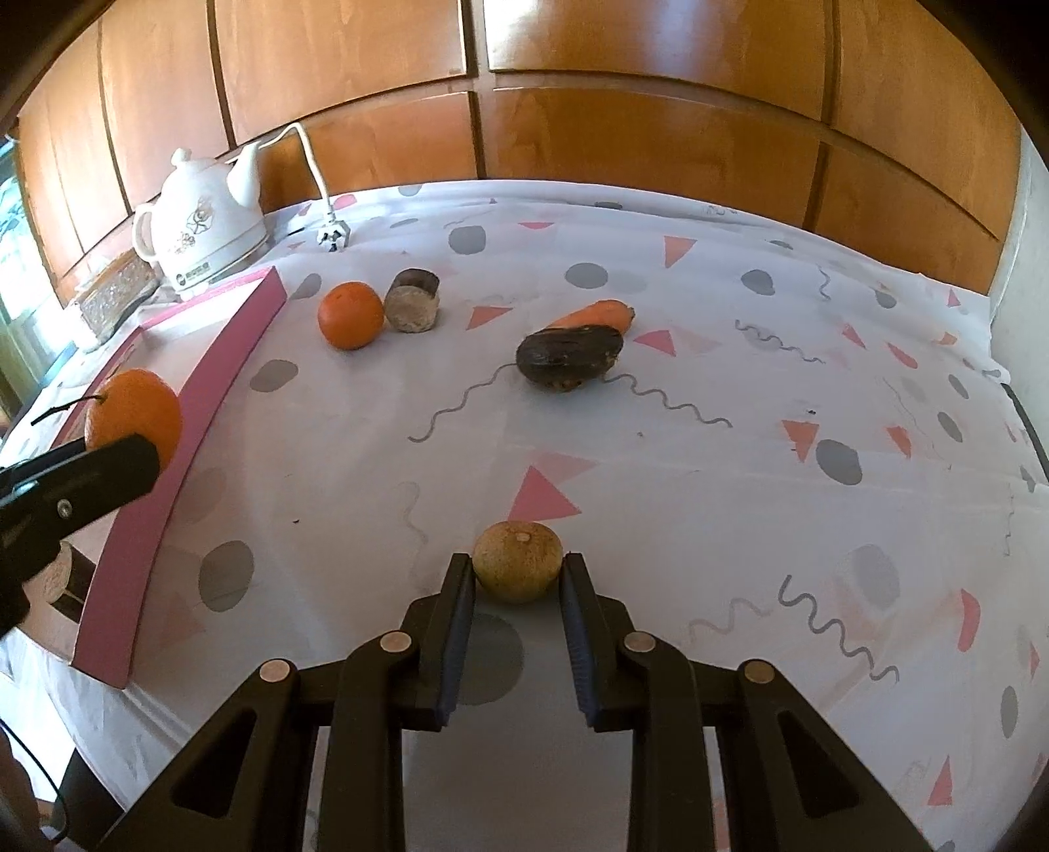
- How do I get the carrot at (610, 312) to the location of the small brown fruit at (518, 557)? Answer in camera directions: left/right, up/down, forward/back. (in inches) A rough figure will do. Use signs: + is right and up and forward.
= -2, -4, -4
- With the small brown fruit at (518, 557) as the fixed target, is the dark lumpy fruit at (558, 359) moved down or up in the image?
= down
- If the fingers spread to 2 inches, is the small brown fruit at (518, 557) narrow enough for them?
= Yes
- When the dark lumpy fruit at (558, 359) is moved over to the small brown fruit at (518, 557), does it end up farther from the camera or closer to it?
= closer
